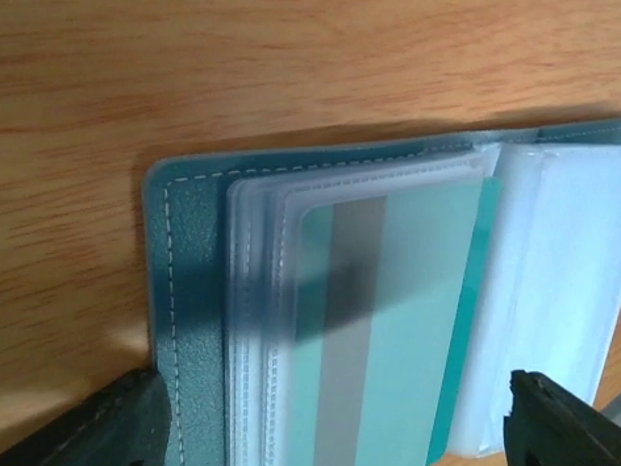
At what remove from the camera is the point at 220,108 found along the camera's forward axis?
0.086 metres

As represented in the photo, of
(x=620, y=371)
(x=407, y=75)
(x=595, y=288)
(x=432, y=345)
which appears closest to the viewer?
(x=407, y=75)

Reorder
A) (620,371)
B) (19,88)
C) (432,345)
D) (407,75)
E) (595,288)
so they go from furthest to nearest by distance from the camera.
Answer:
(620,371) → (595,288) → (432,345) → (407,75) → (19,88)

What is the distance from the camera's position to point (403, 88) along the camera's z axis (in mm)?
106

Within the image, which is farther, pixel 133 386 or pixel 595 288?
pixel 595 288

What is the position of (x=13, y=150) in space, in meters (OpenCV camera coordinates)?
(-0.041, -0.011, 0.072)

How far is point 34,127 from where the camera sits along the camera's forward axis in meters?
0.072

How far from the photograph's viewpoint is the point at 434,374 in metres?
0.133

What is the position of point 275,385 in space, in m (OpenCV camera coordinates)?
(-0.007, 0.030, 0.104)

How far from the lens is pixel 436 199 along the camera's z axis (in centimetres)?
11.0

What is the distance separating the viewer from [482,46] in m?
0.114

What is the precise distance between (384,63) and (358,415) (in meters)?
0.079

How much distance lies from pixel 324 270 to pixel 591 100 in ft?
0.341

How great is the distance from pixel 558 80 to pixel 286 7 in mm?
87

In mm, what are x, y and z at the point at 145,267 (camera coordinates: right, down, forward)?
(-28, 6, 89)

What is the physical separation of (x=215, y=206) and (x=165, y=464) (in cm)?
5.3

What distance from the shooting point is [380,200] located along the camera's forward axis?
0.101 m

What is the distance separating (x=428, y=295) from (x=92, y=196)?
0.247 ft

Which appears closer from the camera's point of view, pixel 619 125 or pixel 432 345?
pixel 432 345

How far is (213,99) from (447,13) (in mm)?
55

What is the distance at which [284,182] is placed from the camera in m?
0.090

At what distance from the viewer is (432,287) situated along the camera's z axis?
0.391ft
